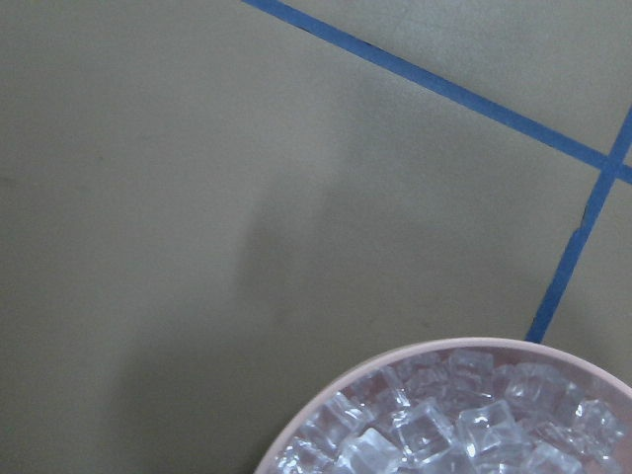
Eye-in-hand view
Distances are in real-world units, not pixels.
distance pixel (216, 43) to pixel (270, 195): 10.2 cm.
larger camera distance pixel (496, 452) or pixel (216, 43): Pixel (216, 43).
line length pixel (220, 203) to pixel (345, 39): 12.9 cm.
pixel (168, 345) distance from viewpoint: 27.9 cm.
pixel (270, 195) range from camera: 28.3 cm.
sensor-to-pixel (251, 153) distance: 28.5 cm.
